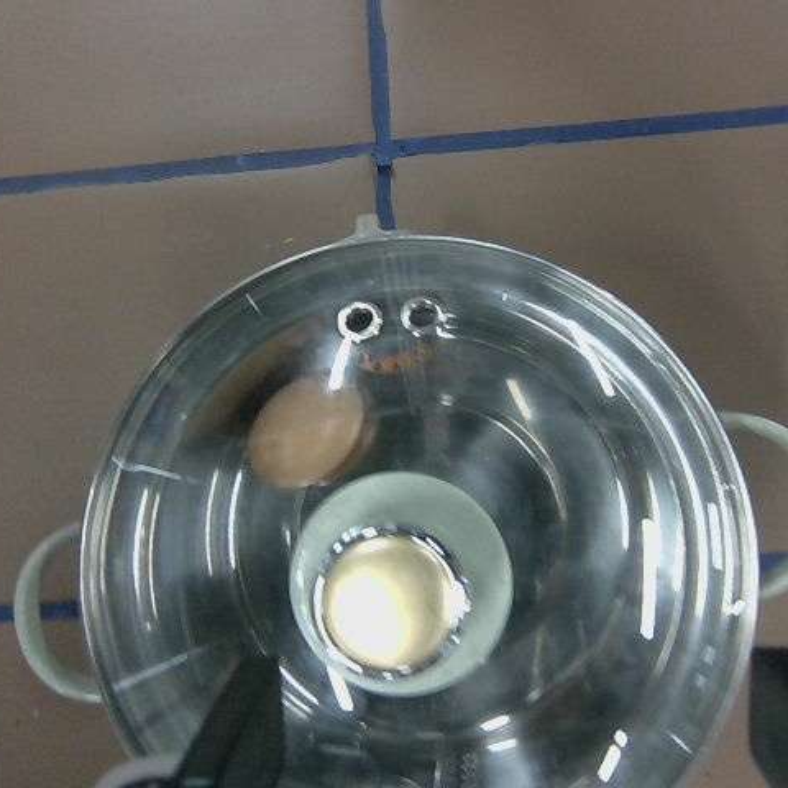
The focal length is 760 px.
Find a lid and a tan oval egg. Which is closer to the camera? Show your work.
Lid: pixel (378, 513), depth ≈ 22.4 cm
Tan oval egg: pixel (306, 434), depth ≈ 34.5 cm
Depths: 22.4 < 34.5
Answer: lid
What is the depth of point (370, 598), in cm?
21.2
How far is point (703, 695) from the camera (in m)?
0.27
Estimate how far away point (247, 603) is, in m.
0.35
